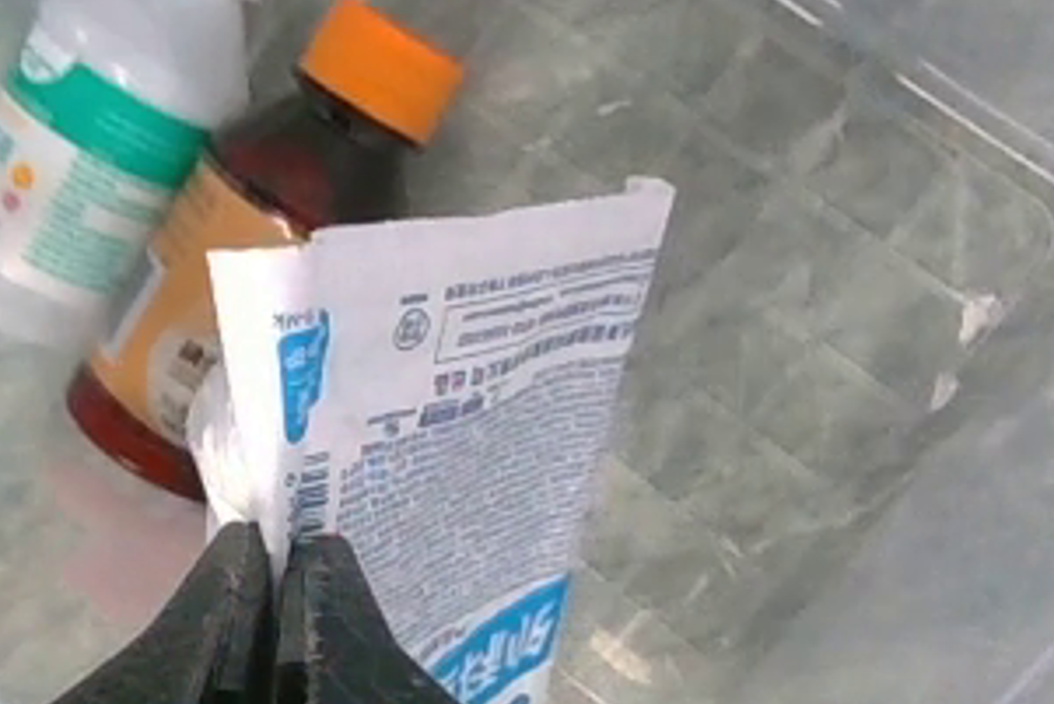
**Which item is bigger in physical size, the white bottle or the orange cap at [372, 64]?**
the white bottle

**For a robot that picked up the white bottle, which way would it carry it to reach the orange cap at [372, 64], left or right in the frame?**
right

